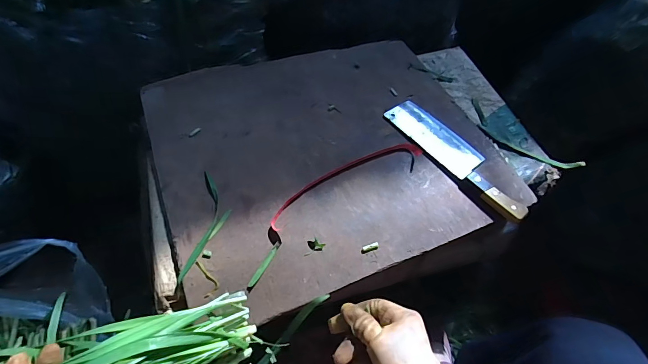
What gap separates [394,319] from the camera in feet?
1.204

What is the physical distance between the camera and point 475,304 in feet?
2.632

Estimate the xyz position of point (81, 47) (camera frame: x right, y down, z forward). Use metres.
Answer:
(-0.436, -0.242, 0.635)

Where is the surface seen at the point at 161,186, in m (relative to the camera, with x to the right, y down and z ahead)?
(-0.246, 0.006, 0.533)

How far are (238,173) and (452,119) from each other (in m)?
0.377

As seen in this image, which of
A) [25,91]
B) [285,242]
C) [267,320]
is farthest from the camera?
[25,91]

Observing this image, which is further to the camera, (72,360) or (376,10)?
(376,10)

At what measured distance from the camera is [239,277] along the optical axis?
459mm

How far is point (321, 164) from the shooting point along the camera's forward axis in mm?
557

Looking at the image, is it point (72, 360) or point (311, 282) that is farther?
point (311, 282)

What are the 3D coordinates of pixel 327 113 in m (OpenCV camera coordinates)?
(0.007, -0.120, 0.616)

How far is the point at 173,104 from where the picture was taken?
607mm

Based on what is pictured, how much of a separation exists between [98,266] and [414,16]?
3.140ft

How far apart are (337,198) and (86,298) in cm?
47.7

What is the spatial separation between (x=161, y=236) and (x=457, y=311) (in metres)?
0.636

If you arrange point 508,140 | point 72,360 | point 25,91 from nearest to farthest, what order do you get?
point 72,360 < point 508,140 < point 25,91

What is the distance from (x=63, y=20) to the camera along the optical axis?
622 mm

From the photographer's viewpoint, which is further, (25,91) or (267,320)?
(25,91)

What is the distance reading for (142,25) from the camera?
63.8cm

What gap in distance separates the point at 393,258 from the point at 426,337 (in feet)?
0.431

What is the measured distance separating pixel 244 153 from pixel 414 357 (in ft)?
1.240

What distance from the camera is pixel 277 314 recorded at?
17.38 inches

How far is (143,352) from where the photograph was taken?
0.952 ft
